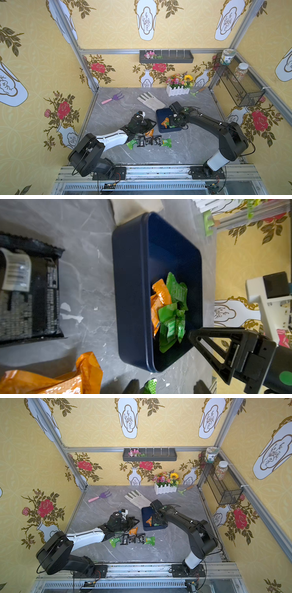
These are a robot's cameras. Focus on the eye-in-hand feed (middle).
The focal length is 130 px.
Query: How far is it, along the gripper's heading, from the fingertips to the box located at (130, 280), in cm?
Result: The box located at (130, 280) is 9.7 centimeters ahead.
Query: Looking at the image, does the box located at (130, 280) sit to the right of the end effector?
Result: no
